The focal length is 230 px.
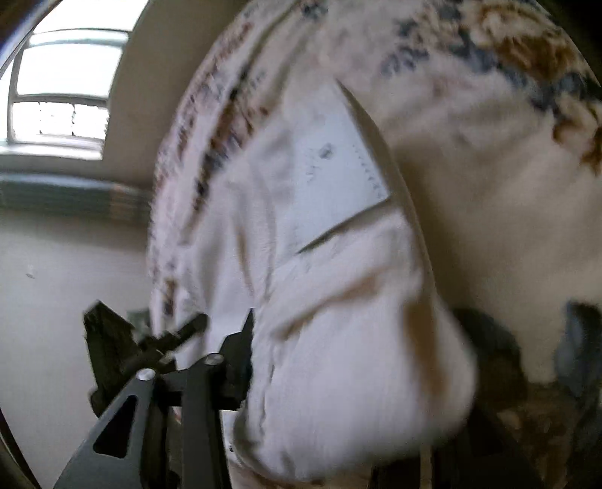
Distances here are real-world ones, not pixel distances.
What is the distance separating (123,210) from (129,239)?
27.3 centimetres

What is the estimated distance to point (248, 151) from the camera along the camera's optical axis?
0.484 ft

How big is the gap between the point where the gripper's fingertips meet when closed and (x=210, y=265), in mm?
100

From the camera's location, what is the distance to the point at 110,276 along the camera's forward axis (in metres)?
1.42

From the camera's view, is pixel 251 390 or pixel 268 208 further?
pixel 268 208

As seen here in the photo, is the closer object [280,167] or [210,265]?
[280,167]

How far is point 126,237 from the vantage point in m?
1.63

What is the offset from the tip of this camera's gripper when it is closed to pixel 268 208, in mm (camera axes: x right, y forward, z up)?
(-19, 3, 63)

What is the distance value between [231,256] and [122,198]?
197.9 centimetres

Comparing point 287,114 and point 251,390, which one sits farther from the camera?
point 287,114

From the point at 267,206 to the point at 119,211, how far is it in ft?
7.13

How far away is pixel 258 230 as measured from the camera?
0.14 meters

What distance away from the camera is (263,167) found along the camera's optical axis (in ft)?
0.45

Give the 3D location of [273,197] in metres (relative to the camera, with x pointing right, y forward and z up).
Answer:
(-0.015, 0.130, 0.032)

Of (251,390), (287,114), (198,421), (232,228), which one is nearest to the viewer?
(198,421)

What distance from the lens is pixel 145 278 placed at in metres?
1.65

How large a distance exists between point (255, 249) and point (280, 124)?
0.08m

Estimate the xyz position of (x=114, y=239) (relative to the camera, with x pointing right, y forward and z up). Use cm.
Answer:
(-161.2, 153.9, 12.2)

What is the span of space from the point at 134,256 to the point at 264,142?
206.6cm

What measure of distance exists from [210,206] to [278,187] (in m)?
0.09

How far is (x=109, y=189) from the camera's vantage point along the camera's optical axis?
1311 millimetres

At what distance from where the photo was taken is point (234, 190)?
160 mm

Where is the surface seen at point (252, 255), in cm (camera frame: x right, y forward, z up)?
(-2.9, 14.3, -0.1)

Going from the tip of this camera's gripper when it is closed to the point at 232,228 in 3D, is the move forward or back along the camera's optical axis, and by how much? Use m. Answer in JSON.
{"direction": "forward", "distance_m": 0.034}

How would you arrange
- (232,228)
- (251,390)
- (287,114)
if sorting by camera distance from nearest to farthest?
(251,390) < (287,114) < (232,228)

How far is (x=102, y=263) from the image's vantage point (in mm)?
1396
